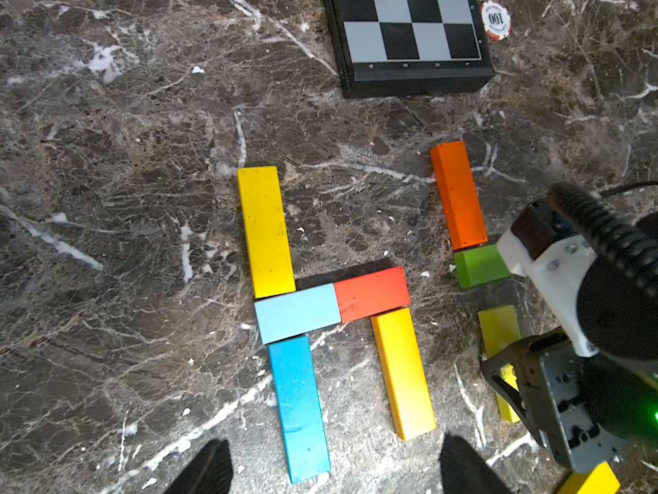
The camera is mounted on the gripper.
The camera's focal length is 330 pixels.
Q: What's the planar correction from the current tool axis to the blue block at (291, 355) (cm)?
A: 2.8 cm left, 7.3 cm down
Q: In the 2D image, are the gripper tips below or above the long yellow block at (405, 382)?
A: Below
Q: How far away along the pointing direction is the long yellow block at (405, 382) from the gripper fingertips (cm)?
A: 12.8 cm
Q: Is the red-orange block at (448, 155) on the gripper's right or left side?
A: Right
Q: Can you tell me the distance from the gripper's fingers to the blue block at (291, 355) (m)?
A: 0.144 m
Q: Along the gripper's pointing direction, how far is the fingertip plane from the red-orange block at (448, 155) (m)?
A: 0.242 m
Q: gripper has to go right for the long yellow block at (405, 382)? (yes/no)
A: Yes
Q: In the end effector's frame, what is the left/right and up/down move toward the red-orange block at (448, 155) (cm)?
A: 10.5 cm right, 3.6 cm up
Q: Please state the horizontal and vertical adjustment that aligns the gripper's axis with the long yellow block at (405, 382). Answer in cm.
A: 5.8 cm right, 10.4 cm down
